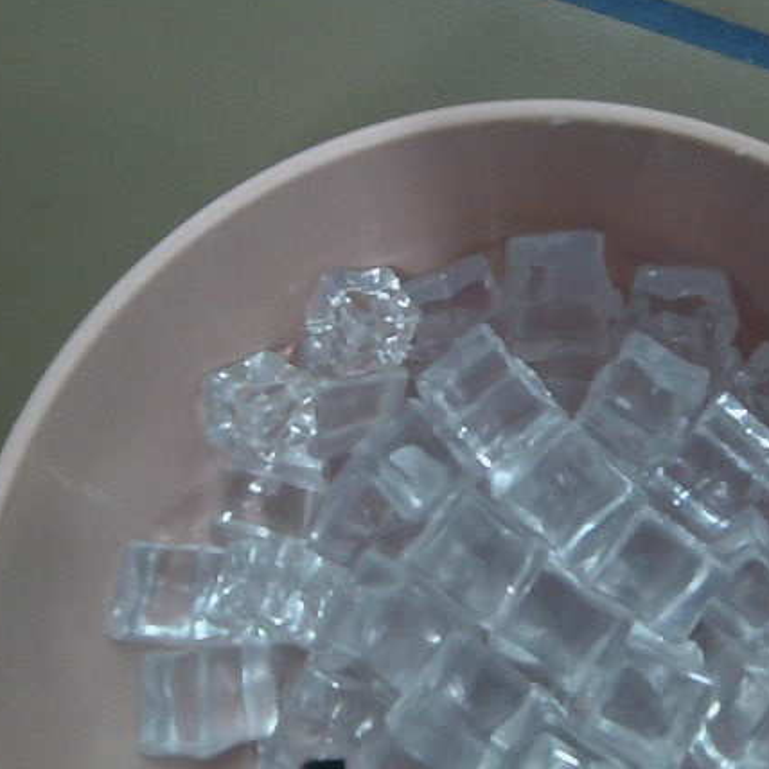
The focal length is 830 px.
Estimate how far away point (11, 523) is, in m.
0.143
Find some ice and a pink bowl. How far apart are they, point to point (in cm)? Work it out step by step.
Ice: pixel (205, 698), depth ≈ 18.0 cm
Pink bowl: pixel (412, 193), depth ≈ 16.5 cm
Offset across the image ≈ 11.7 cm
Depth offset = 18.0 - 16.5 = 1.5 cm
Straight-line distance = sqrt(offset across the image^2 + depth offset^2) = sqrt(11.7^2 + 1.5^2) = 11.8 cm
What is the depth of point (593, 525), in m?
0.180
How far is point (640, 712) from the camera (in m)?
0.180
